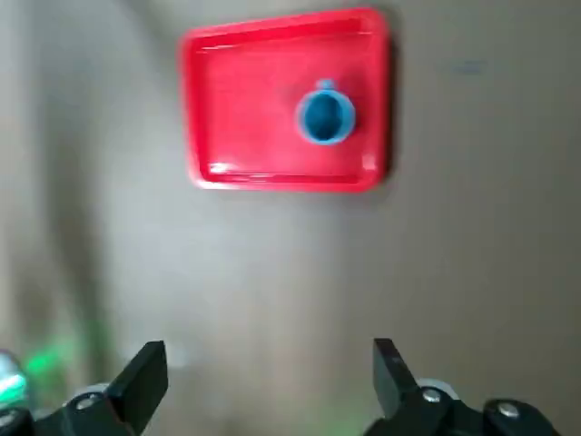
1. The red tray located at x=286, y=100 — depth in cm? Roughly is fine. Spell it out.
fifty-eight centimetres
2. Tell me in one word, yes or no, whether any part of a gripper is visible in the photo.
Yes
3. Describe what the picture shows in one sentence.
A blue cup sits on a red tray on a shiny grey surface, with black gripper fingers visible at the bottom of the view and a green glow at the lower left.
